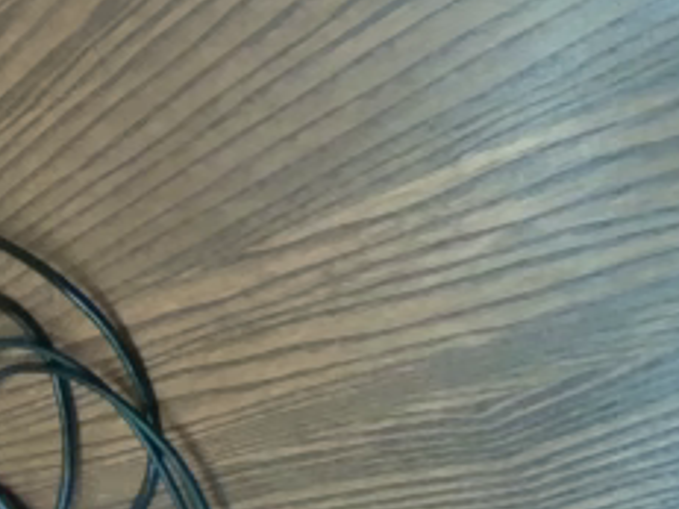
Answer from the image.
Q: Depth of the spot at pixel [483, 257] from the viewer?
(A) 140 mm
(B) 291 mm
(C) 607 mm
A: (B)
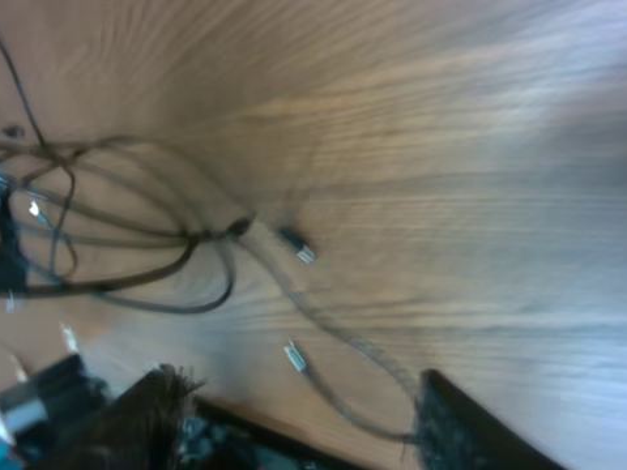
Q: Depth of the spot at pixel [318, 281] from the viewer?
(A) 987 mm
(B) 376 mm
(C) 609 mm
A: (B)
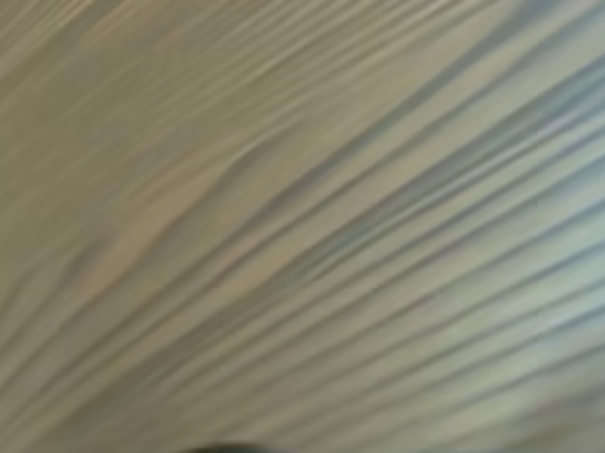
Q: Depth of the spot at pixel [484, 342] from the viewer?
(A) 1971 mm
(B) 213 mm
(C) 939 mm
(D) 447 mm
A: (B)
